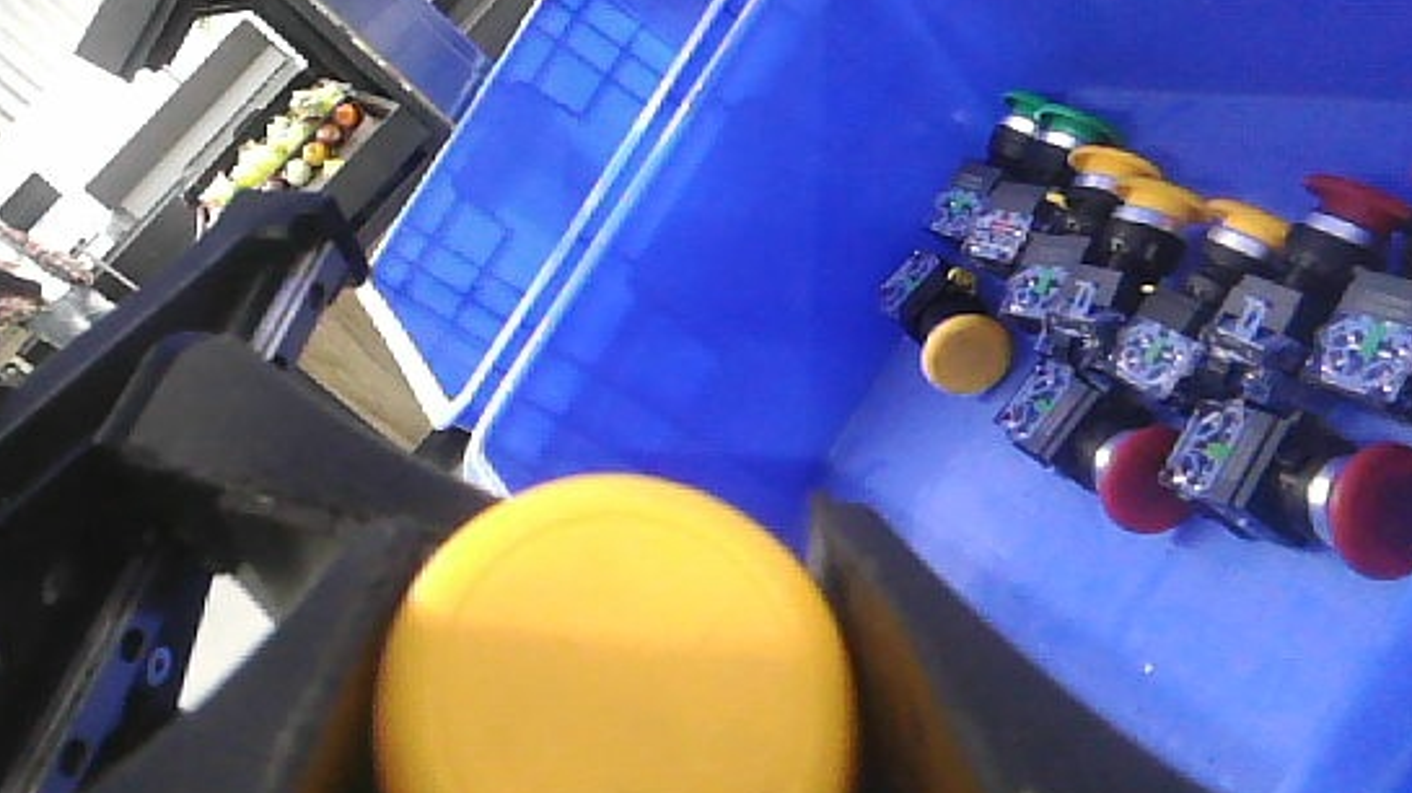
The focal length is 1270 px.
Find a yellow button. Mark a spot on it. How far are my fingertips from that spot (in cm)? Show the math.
Where the fingertips would meet: pixel (623, 611), depth ≈ 11.7 cm
Yellow button: pixel (617, 732), depth ≈ 8.8 cm
Ahead = object depth − fingertip depth = 8.8 − 11.7 = -2.9 cm
Right of the fingertips ≈ -0.1 cm
Down from the fingertips ≈ 0.0 cm
Straight-line distance = √(ahead² + right² + down²) = √((-2.9)² + (-0.1)² + 0.0²) = 2.9 cm
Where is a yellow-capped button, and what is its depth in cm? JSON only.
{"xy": [1234, 213], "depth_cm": 45.0}
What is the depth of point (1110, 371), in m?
0.467
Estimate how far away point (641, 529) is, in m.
0.096
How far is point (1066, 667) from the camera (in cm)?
44.6
